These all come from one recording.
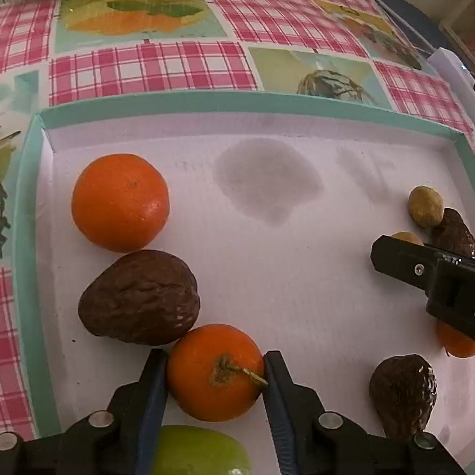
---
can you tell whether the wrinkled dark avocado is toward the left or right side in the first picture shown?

left

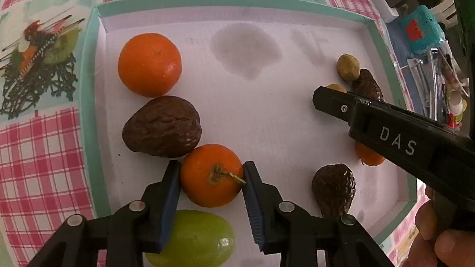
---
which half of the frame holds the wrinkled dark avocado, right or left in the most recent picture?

left

